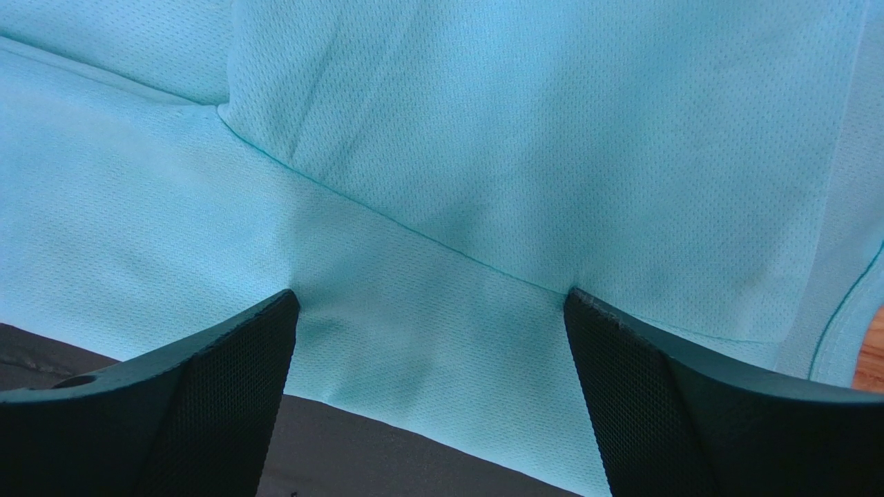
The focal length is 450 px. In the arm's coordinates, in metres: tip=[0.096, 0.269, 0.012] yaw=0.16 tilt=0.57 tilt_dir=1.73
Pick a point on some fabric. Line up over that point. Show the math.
Fabric: pixel (461, 157)
Where the gripper would land: (434, 298)
Gap right in the image ≈ 0.008 m
Gap up in the image ≈ 0.046 m
Image right, in the arm's axes = (cos(yaw), sin(yaw)) = (cos(0.16), sin(0.16)) = (0.987, 0.159)
Image up, in the arm's axes = (-sin(yaw), cos(yaw)) = (-0.159, 0.987)
Move = gap right · image right + gap up · image up = 0.008 · (0.987, 0.159) + 0.046 · (-0.159, 0.987) = (0.001, 0.047) m
Goal = tip + move = (0.096, 0.269) + (0.001, 0.047) = (0.097, 0.316) m
Length of the move = √(0.001² + 0.047²) = 0.047 m
Lined up to begin with (within 0.02 m)? 0.047 ≥ 0.02, so no
